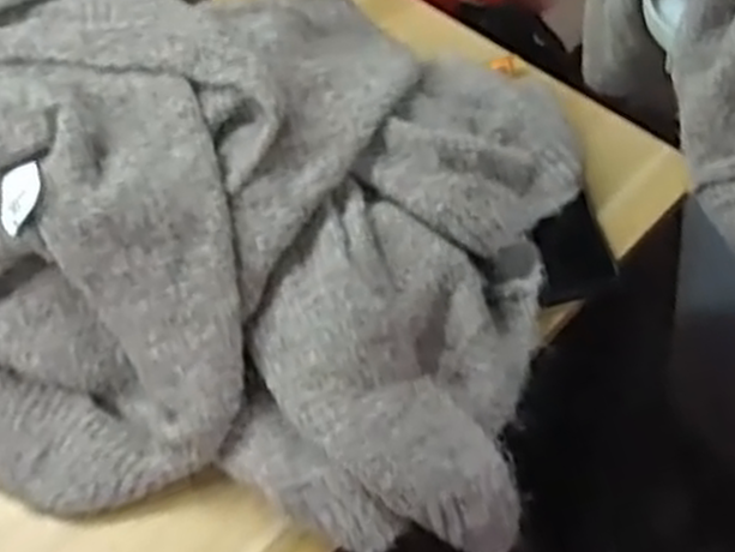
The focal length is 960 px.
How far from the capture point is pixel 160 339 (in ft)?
1.871

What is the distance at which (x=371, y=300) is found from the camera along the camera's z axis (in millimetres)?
569

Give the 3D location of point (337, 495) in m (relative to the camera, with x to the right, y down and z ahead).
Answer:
(-0.014, 0.115, 0.550)

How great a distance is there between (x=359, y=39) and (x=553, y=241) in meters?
0.208

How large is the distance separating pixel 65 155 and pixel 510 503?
1.065 ft

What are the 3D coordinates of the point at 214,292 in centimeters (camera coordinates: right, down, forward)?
(-8.7, 0.7, 57.7)

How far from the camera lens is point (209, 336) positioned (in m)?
0.568

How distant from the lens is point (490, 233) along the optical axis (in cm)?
61.2

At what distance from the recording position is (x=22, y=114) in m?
0.580

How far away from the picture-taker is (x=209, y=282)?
0.577 m

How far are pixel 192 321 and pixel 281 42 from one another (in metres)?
0.192

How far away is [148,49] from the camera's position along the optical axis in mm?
609

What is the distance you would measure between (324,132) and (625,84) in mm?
285

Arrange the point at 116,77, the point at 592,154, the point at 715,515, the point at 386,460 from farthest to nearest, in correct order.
1. the point at 715,515
2. the point at 592,154
3. the point at 116,77
4. the point at 386,460

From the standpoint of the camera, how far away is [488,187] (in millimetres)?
620

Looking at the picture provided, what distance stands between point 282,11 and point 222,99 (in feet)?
0.302

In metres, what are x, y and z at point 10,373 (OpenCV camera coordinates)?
(-0.205, 0.052, 0.602)

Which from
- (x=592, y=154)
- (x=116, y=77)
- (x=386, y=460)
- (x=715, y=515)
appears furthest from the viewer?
(x=715, y=515)

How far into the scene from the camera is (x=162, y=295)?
573mm

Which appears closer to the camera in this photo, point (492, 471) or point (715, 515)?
point (492, 471)

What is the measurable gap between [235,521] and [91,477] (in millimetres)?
83

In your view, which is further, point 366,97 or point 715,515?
point 715,515
